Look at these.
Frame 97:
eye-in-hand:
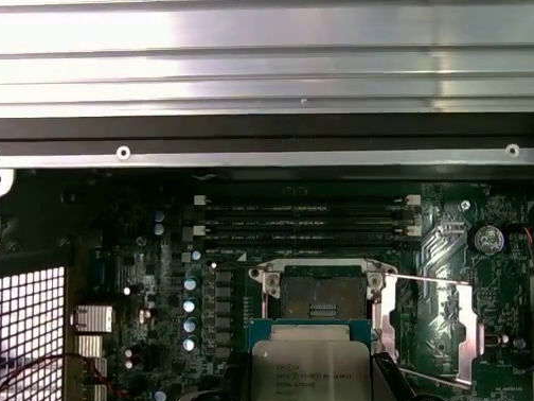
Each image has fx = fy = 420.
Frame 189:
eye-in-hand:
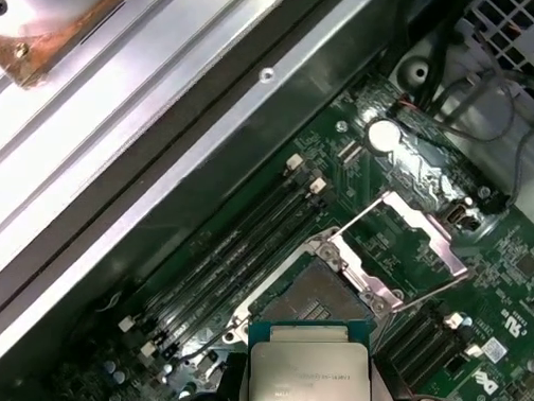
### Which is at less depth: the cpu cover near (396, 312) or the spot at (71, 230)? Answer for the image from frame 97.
spot at (71, 230)

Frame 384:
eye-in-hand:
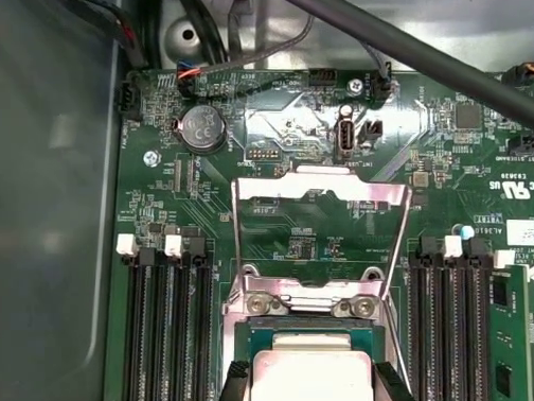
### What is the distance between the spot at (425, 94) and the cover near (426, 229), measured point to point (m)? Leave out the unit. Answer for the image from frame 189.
0.110

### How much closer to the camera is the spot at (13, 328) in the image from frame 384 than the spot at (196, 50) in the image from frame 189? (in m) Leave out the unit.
0.173

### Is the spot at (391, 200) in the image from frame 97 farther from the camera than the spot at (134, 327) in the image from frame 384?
Yes.

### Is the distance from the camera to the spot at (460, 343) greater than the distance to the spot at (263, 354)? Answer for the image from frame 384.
Yes.

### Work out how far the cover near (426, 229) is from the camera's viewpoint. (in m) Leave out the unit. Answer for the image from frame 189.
0.216

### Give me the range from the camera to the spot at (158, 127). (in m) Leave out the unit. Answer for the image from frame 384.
0.199

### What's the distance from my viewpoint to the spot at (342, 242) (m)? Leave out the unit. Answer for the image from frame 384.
0.188

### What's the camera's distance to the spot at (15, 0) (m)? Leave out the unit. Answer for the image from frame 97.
0.346

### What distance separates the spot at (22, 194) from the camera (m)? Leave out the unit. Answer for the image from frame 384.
0.135

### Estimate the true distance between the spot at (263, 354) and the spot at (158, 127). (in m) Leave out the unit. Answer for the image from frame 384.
0.113

